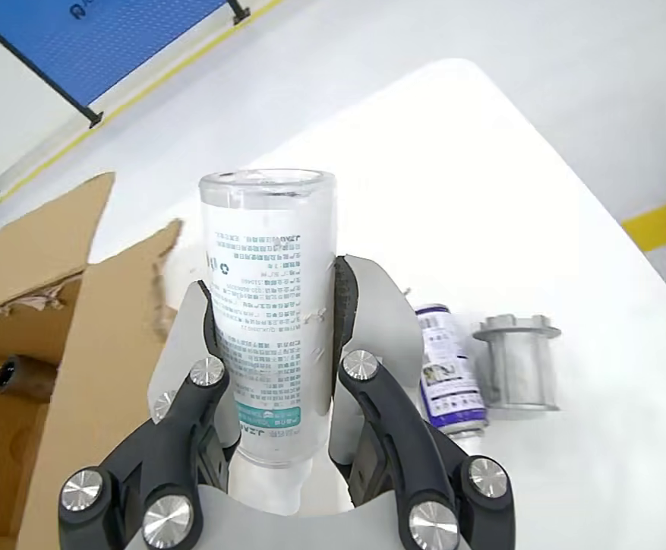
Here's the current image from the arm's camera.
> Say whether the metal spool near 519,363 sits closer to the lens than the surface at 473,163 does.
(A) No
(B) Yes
(B)
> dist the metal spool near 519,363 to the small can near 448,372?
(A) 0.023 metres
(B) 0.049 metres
(B)
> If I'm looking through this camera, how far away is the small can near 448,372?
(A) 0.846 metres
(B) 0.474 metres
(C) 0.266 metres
(C)
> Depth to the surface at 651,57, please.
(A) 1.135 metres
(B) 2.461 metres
(A)
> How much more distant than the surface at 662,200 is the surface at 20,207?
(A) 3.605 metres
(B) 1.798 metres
(B)
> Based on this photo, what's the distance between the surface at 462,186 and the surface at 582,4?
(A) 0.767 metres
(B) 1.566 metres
(B)
